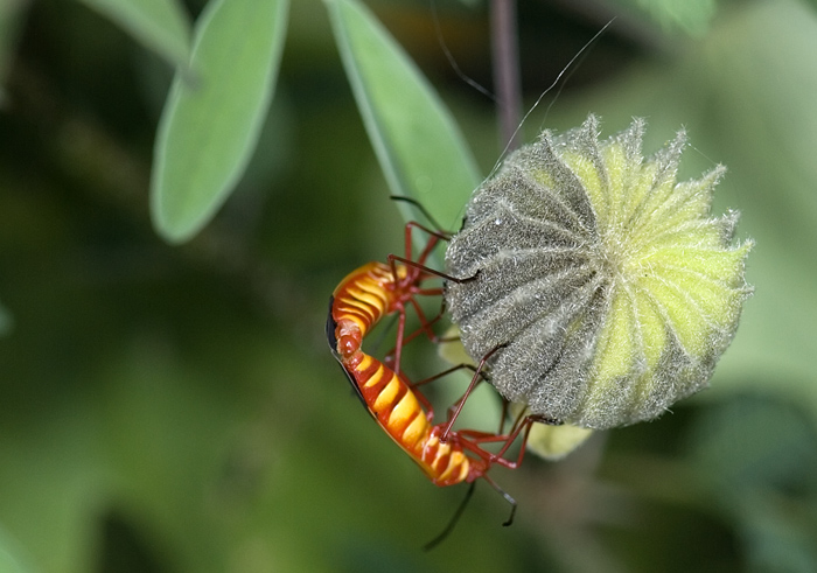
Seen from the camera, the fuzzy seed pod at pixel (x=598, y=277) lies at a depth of 9.4 centimetres.
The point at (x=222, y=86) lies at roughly 11.5 centimetres from the camera.
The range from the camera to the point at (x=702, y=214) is 9.7 centimetres.
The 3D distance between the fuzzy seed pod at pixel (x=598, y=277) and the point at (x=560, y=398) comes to 0.9 centimetres.
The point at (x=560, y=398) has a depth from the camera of 9.5 centimetres.
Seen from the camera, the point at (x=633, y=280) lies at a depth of 9.4 centimetres.
